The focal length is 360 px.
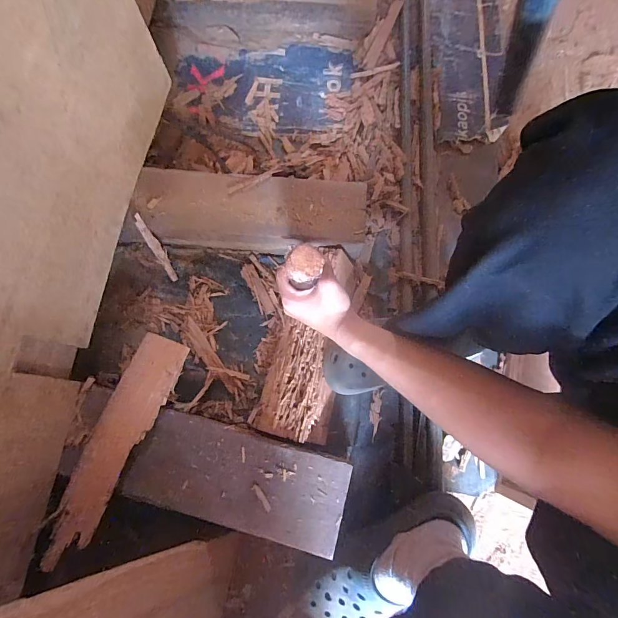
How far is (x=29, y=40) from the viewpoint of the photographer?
38.5cm

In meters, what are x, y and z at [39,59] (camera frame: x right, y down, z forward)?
(-0.299, -0.276, 0.398)

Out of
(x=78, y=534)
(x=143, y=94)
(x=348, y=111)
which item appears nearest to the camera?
(x=78, y=534)

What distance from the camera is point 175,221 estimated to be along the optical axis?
23.20 inches

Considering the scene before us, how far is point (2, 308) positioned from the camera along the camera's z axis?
0.391 metres

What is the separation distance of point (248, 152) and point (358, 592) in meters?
0.738

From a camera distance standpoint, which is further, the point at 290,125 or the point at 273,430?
the point at 290,125

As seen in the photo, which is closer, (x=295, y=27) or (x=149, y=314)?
(x=149, y=314)

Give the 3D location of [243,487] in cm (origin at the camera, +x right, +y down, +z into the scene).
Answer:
(-8.5, 23.1, 46.6)

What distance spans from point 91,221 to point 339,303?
0.367m

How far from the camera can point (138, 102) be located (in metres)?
0.576

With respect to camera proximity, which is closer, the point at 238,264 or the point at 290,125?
the point at 238,264

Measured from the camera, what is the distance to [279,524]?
460 millimetres

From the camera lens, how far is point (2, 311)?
0.391 metres

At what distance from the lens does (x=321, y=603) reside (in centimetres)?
45.9

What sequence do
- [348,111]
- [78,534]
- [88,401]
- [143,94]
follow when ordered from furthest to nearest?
[348,111] > [143,94] > [88,401] > [78,534]

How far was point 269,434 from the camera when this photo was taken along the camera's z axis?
0.507 metres

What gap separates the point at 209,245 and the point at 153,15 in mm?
493

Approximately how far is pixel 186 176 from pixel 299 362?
1.228ft

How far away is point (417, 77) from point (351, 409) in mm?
682

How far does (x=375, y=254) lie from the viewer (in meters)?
0.637

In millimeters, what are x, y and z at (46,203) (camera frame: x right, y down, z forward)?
(-312, -126, 429)

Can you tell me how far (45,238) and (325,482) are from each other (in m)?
0.464
